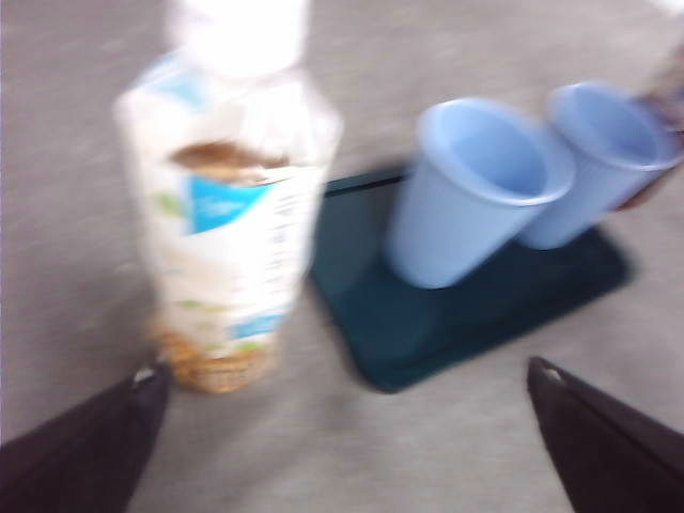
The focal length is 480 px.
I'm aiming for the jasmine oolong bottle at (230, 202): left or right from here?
Left.
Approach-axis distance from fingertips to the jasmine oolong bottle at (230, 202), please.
1.1 in.
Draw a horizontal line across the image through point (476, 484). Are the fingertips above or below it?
Above.
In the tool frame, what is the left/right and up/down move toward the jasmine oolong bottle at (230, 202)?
1.4 in to the left; 1.5 in up.
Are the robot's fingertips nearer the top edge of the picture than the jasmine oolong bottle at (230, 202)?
No.
